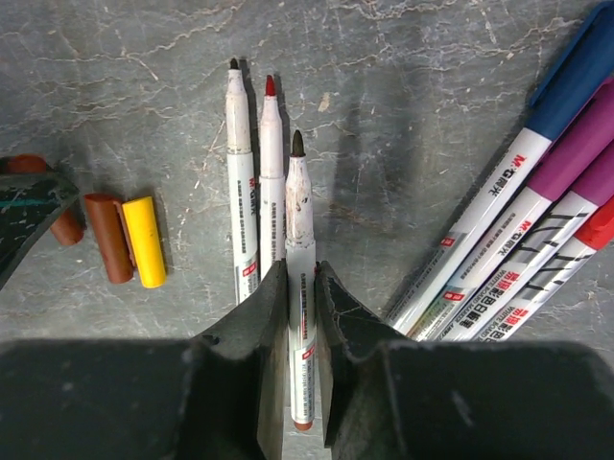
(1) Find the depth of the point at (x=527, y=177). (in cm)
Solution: around 13.0 cm
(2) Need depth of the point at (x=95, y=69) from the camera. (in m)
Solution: around 0.145 m
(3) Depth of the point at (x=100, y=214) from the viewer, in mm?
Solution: around 158 mm
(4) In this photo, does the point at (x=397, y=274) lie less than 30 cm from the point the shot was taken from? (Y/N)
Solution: Y
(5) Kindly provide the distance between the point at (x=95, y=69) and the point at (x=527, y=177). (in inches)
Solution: around 6.5 in
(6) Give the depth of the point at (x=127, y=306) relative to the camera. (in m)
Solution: around 0.189 m
